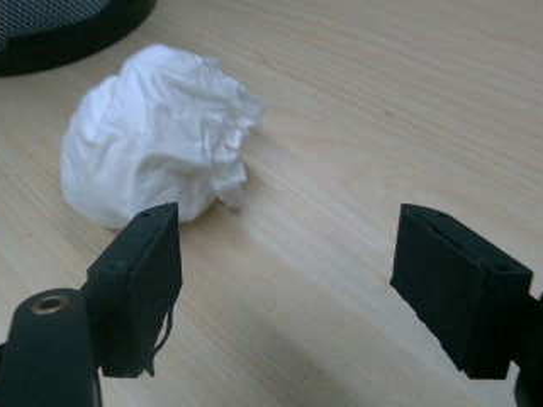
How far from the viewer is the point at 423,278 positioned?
0.280 ft

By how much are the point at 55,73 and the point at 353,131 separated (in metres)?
0.20

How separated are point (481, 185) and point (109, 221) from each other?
174 millimetres

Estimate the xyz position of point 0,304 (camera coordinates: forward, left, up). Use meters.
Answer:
(0.150, 0.114, -0.043)

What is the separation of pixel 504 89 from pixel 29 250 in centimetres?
27.5

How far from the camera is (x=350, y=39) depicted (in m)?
0.26

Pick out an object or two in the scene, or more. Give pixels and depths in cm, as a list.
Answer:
- crumpled white paper ball [155,134]: 13.4 cm

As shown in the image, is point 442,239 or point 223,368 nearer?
point 442,239

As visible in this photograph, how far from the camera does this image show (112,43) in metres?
0.26

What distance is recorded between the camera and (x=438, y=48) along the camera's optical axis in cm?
25.1

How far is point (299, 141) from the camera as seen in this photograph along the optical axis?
203 millimetres

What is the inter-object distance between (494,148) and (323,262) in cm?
11.6

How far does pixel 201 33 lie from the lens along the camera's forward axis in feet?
0.87

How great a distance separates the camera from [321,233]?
17.0 cm

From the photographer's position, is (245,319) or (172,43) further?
(172,43)

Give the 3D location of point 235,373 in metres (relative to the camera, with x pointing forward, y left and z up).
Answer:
(0.136, 0.014, -0.063)

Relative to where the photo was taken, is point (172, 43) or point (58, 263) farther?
point (172, 43)

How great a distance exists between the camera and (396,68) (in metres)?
0.24
